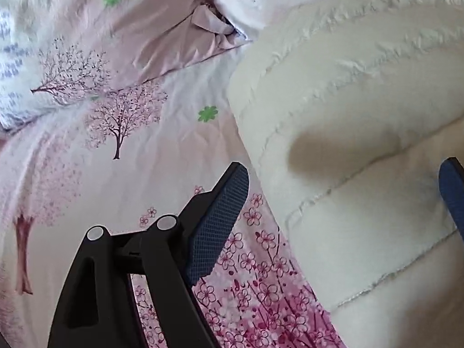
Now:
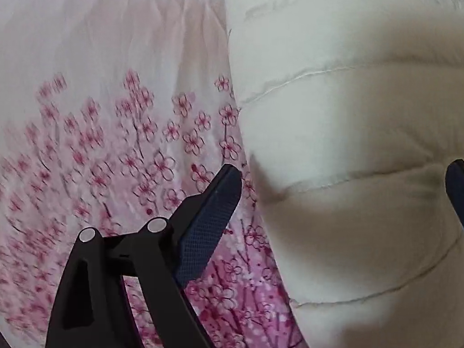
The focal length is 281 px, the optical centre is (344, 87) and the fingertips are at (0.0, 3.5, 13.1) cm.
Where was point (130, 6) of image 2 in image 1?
[181, 144]
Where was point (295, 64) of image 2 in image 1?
[282, 115]
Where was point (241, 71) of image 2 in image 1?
[249, 141]
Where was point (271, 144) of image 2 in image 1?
[282, 183]
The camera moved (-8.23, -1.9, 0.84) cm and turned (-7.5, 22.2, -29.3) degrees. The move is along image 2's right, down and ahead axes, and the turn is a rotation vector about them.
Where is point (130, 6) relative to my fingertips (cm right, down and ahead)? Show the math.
Match in image 1: (181, 144)
Lens distortion: large, but it mostly cancels out here
Corrected for the turn = (181, 144) rotated by (7.5, -22.2, 29.3) degrees = (-17, -35)
Shift in x = -17 - 130 = -147 px
Pixels from centre = -17 - 344 = -361 px
Depth = (focal length * move right - pixels from centre * move ahead) / shift = (281 * (-8.23) - (-361) * 0.84) / (-147) = (-2312.63 - (-303.24)) / (-147) = -2009.39 / (-147) = 13.7 cm
Right of the camera ~ -13.9 cm
Down from the camera ~ -5.3 cm
Offset = (right, down, depth) - fingertips = (-13.9, -5.3, 13.7) - (0.0, 3.5, 13.1) = (-13.9, -8.8, 0.6) cm
Would closing now pinch that exact spot? no
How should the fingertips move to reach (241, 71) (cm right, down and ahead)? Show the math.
Match in image 1: (249, 141)
Lens distortion: small
Corrected for the turn = (249, 141) rotated by (7.5, -22.2, 29.3) degrees = (97, 15)
Shift in x = 97 - 241 = -144 px
Pixels from centre = 97 - 344 = -247 px
Depth = (focal length * move right - pixels from centre * move ahead) / shift = (281 * (-8.23) - (-247) * 0.84) / (-144) = (-2312.63 - (-207.48)) / (-144) = -2105.15 / (-144) = 14.6 cm
Right of the camera ~ -5.7 cm
Down from the camera ~ -0.9 cm
Offset = (right, down, depth) - fingertips = (-5.7, -0.9, 14.6) - (0.0, 3.5, 13.1) = (-5.7, -4.4, 1.5) cm
Would closing now pinch that exact spot? no
